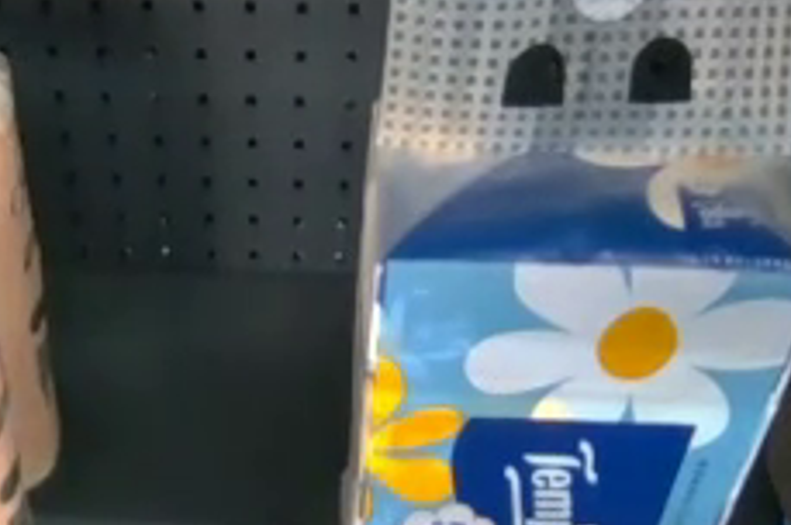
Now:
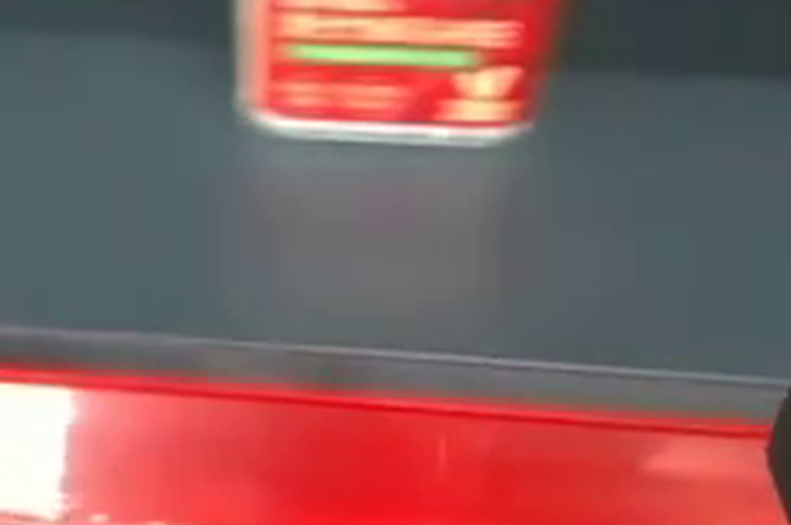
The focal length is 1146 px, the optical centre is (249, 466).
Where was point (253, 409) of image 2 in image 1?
out of view
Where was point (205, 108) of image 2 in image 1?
out of view
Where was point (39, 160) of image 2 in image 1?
out of view
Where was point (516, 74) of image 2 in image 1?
out of view
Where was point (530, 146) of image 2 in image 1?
out of view
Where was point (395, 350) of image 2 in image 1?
out of view
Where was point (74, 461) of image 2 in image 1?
out of view
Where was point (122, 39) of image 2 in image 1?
out of view
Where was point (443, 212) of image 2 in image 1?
out of view
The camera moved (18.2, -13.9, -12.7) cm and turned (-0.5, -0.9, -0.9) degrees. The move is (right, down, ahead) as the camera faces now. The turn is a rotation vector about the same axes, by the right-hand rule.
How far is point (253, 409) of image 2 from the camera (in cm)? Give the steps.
Match in image 1: out of view, so can't triangulate
Estimated depth ≈ 25.8 cm
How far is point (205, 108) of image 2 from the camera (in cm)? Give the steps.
Match in image 1: out of view, so can't triangulate
Estimated depth ≈ 33.1 cm
